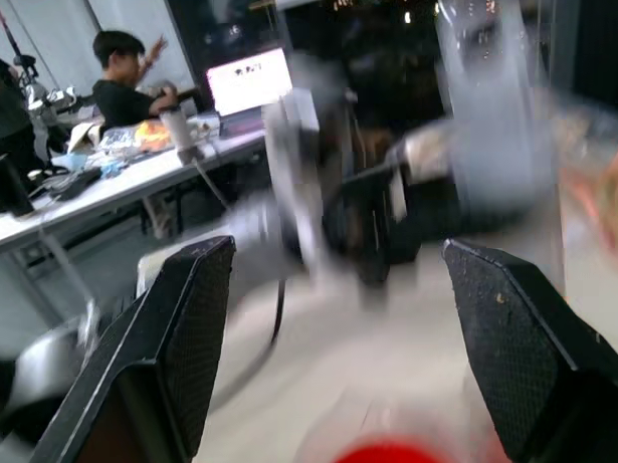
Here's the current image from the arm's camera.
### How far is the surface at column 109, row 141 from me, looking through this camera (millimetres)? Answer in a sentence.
The surface at column 109, row 141 lies at roughly 1541mm from the camera.

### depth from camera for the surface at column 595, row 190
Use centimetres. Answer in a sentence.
The camera is separated from the surface at column 595, row 190 by 49.8cm.

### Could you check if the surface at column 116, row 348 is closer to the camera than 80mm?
Yes

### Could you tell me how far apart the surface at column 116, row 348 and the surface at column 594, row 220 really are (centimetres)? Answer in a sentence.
The vector from the surface at column 116, row 348 to the surface at column 594, row 220 has a length of 55.2cm.

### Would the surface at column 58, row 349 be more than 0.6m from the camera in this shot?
No

